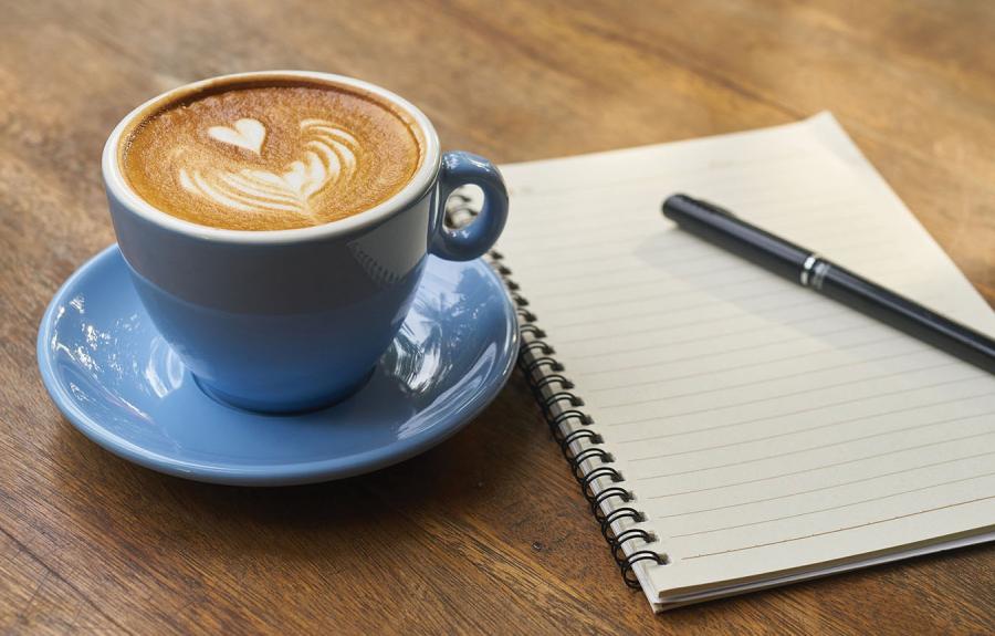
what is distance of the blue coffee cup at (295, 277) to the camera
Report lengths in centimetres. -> 44.7 centimetres
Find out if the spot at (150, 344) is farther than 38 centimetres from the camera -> yes
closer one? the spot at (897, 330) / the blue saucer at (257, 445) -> the blue saucer at (257, 445)
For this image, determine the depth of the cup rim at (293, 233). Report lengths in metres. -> 0.441 metres
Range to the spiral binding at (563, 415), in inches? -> 19.9 inches
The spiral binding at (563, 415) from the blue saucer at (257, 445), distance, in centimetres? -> 9.7 centimetres
